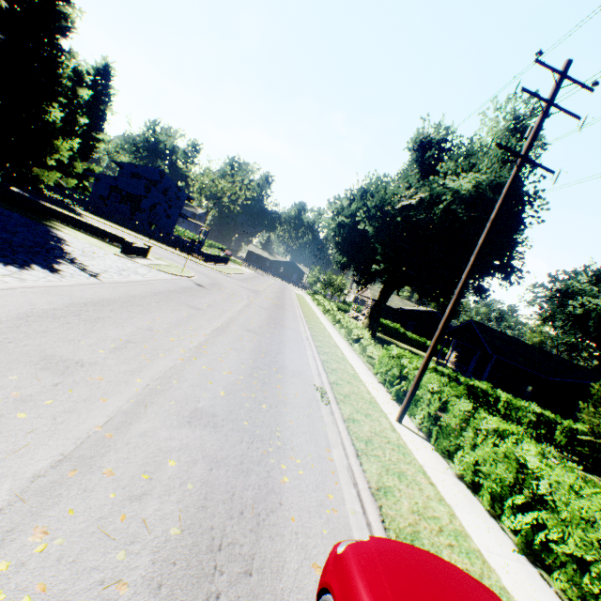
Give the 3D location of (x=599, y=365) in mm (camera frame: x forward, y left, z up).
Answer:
(38625, -38444, -8389)

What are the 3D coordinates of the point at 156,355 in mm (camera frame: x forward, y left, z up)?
(7277, 3491, -1330)

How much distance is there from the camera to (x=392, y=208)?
25.3 metres

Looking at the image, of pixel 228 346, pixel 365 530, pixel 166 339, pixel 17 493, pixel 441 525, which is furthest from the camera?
pixel 228 346

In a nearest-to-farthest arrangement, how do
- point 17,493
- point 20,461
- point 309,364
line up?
point 17,493
point 20,461
point 309,364

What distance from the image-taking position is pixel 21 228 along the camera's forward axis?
46.5 feet

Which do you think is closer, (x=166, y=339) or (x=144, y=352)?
(x=144, y=352)

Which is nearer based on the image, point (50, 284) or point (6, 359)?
point (6, 359)

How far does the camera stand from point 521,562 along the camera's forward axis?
17.2 feet

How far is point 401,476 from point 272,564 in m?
3.91

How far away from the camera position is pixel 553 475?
5.59 meters

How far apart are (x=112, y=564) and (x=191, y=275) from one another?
20.2m

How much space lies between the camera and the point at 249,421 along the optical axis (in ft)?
20.4

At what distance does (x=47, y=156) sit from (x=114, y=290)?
50.8 feet

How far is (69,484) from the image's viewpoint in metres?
3.36

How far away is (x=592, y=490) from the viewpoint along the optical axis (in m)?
5.37

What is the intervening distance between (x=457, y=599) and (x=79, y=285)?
11.7 meters

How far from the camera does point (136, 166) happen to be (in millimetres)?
47531

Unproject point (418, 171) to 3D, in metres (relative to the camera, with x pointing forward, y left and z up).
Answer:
(27.83, -10.91, 11.96)

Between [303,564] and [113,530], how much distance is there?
7.20ft

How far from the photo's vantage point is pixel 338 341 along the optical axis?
20.7 metres

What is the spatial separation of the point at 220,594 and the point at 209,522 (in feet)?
2.57

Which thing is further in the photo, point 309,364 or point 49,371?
point 309,364
